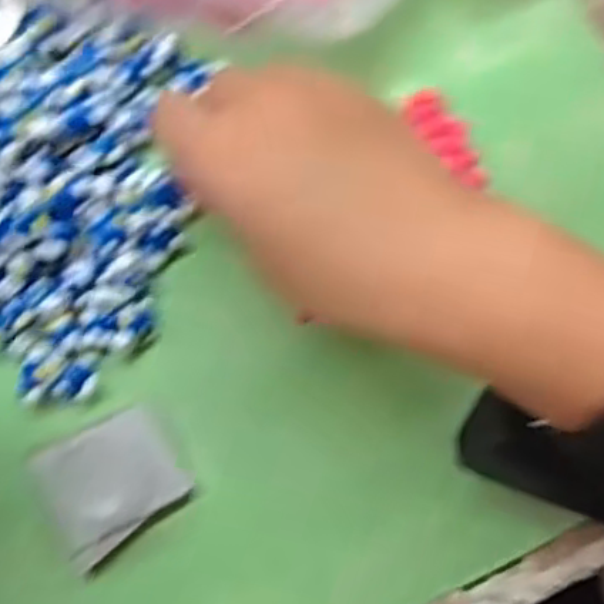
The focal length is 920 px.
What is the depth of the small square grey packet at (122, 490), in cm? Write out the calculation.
Endpoints: (49, 521), (176, 449)
True size ≈ 5.5 cm
Apparent size = √((176 − 49)² + (521 − 449)²) = 146 px
Distance = focal length × true size ÷ apparent size = 920 × 5.5 ÷ 146 = 34.7 cm
